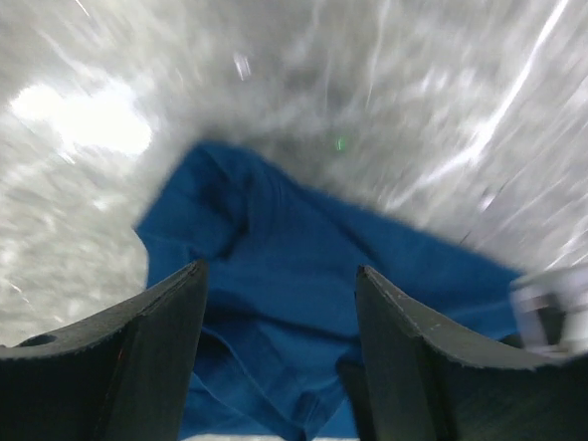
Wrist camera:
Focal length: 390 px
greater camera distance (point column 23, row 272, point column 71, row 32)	Point column 23, row 272
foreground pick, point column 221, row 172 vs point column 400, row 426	Point column 400, row 426
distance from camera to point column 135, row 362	8.5cm
